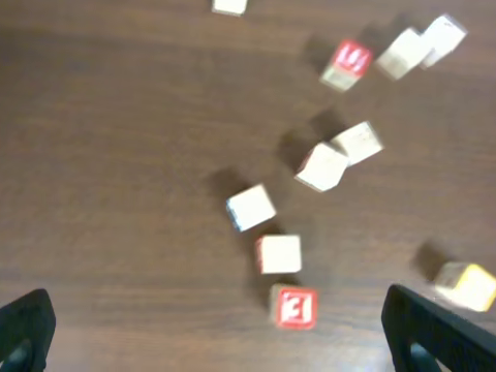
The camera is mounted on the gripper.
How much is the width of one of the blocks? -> 3.8 centimeters
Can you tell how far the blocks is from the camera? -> 28.4 centimeters
